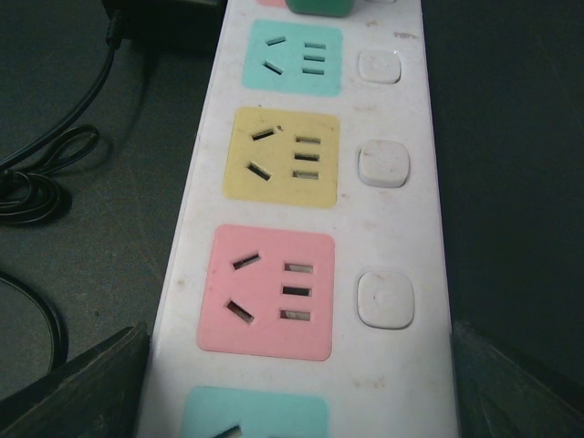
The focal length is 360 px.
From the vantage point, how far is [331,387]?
0.268ft

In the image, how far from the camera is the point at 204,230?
9.5cm

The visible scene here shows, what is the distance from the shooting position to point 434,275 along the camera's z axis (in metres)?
0.095

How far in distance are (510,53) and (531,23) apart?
0.091ft

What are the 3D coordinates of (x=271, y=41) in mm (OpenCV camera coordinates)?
(-6, -64, 128)

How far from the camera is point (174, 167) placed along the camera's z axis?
141 mm

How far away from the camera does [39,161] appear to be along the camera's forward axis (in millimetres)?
138

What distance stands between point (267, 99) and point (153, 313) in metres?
0.080

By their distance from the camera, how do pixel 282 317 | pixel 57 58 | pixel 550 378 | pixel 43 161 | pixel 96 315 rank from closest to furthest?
1. pixel 550 378
2. pixel 282 317
3. pixel 96 315
4. pixel 43 161
5. pixel 57 58

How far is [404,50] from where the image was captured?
5.08 inches

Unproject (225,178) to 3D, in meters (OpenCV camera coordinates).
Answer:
(-0.018, -0.012, 0.103)

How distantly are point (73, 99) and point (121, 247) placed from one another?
0.074m

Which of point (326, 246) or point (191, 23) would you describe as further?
point (191, 23)

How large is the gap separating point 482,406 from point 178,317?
0.071 metres

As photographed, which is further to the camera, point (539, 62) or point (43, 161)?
point (539, 62)

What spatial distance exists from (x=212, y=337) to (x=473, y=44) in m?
0.185

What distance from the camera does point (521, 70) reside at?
0.561ft

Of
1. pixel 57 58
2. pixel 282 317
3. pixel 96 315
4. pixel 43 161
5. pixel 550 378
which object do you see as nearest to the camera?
pixel 550 378

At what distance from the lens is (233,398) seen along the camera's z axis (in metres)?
0.080

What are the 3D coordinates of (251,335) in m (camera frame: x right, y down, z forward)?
(-0.009, 0.027, 0.085)

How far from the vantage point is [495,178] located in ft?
0.480

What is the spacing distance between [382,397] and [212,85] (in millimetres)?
104

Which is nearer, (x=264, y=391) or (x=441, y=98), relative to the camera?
(x=264, y=391)
